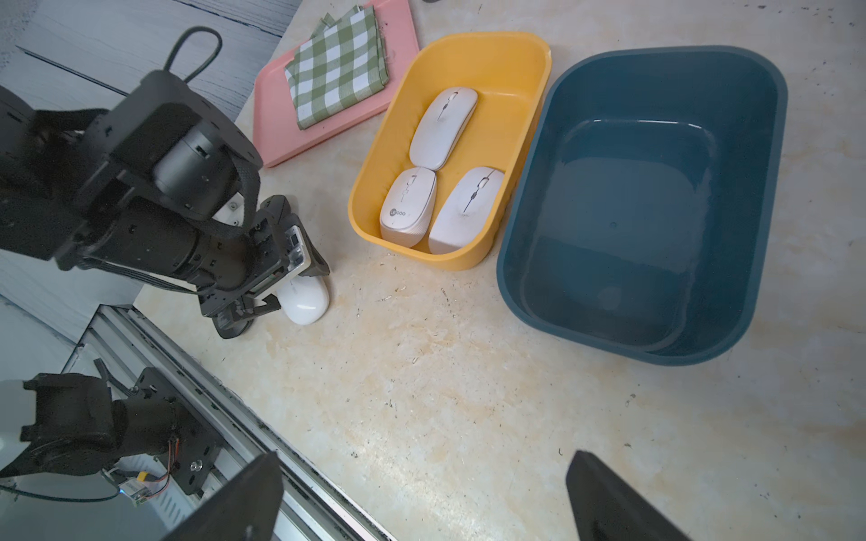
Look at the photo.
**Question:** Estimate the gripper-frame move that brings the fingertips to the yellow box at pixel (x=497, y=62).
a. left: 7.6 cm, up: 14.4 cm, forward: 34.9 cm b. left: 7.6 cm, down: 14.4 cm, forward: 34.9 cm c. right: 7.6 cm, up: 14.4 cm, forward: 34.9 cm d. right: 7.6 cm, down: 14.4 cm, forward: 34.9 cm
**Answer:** c

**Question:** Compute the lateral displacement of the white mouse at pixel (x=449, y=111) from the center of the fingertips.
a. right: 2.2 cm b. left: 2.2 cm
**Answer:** a

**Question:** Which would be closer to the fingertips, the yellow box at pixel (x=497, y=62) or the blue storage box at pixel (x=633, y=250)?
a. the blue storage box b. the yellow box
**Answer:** a

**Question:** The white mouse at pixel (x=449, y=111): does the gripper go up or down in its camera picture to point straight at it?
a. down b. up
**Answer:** b

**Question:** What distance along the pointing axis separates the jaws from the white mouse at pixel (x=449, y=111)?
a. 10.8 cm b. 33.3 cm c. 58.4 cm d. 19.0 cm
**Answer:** b

